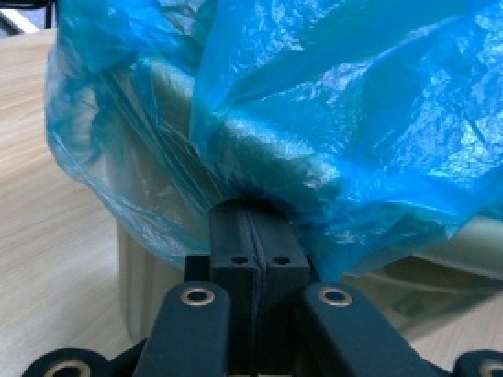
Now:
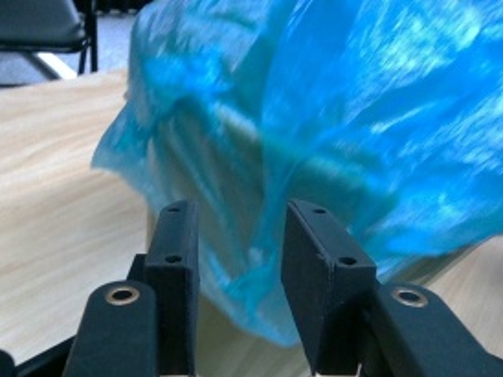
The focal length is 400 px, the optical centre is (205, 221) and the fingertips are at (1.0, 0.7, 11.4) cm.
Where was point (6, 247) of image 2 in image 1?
out of view
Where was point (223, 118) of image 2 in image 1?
[155, 75]
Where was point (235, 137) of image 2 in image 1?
[168, 99]
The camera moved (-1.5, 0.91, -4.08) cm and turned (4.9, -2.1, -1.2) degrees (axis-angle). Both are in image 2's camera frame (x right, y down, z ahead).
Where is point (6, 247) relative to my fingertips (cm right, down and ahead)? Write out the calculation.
Match in image 1: out of view, so can't triangulate
Depth ≈ 31.8 cm
Right of the camera = (x - centre x) * depth / focal length = (6 - 205) * 31.8 / 400 = -15.8 cm
Down from the camera = (y - centre y) * depth / focal length = (247 - 221) * 31.8 / 400 = 2.1 cm
From the fingertips = (right, down, depth) - fingertips = (-15.8, 2.1, 31.8) - (1.0, 0.7, 11.4) = (-16.8, 1.4, 20.4) cm
Between the fingers? no
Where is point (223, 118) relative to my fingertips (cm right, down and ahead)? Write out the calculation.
Match in image 1: (155, 75)
Lens distortion: small
With the camera's turn undone = (155, 75) rotated by (-4.9, 2.1, 1.2) degrees = (174, 112)
Disparity in x = 174 - 223 = -49 px
Pixels from centre = 174 - 205 = -31 px
Depth = (focal length * move right - pixels from centre * move ahead) / disparity = (400 * (-1.5) - (-31) * (-4.08)) / (-49) = (-600 - 126.48) / (-49) = -726.48 / (-49) = 14.8 cm
Right of the camera = (x - centre x) * depth / focal length = (223 - 205) * 14.8 / 400 = 0.7 cm
Down from the camera = (y - centre y) * depth / focal length = (118 - 221) * 14.8 / 400 = -3.8 cm
From the fingertips = (right, down, depth) - fingertips = (0.7, -3.8, 14.8) - (1.0, 0.7, 11.4) = (-0.3, -4.5, 3.4) cm
Between the fingers? no
